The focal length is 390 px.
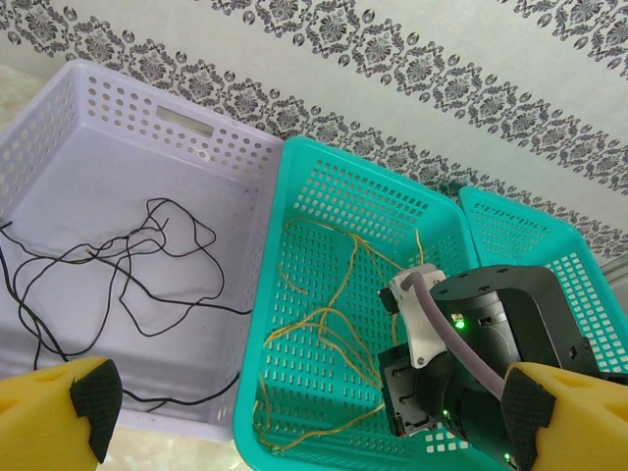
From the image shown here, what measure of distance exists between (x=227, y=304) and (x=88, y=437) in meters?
0.33

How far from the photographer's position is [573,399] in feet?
0.23

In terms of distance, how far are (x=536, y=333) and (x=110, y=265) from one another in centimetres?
36.7

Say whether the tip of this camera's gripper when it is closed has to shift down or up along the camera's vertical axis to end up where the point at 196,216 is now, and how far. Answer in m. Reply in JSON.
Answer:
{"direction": "up", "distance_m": 0.061}

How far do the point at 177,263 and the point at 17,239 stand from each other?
5.78 inches

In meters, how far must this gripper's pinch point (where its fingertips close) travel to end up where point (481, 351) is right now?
0.16

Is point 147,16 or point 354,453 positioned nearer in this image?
point 354,453

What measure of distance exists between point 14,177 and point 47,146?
0.191ft

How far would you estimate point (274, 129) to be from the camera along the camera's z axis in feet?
1.78

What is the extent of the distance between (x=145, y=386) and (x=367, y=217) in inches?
13.18

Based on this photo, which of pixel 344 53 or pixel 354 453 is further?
pixel 344 53

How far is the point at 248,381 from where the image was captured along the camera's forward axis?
0.28 metres

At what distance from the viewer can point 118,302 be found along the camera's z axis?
368 mm

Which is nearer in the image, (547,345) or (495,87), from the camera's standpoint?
(547,345)

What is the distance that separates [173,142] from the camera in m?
0.48

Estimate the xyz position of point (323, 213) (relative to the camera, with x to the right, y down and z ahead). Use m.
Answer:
(0.021, -0.034, 0.523)

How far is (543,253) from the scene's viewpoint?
0.65 meters

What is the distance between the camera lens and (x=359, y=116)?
525mm

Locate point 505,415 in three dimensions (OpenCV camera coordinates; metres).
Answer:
(0.049, 0.043, 0.094)

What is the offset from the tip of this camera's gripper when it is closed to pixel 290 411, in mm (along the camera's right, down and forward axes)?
(-17, 136, 284)

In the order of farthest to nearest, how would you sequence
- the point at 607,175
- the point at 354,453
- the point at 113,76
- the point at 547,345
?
the point at 607,175
the point at 113,76
the point at 354,453
the point at 547,345

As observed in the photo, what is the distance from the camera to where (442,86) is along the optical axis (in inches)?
19.22

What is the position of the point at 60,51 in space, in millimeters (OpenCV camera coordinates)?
(-293, -222, 452)

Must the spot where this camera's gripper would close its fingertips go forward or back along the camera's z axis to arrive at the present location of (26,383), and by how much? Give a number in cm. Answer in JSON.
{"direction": "back", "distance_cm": 1.7}

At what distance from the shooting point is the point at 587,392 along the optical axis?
0.242ft

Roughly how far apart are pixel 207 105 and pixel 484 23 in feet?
1.14

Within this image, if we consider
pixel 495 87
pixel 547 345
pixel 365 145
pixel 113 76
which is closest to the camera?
pixel 547 345
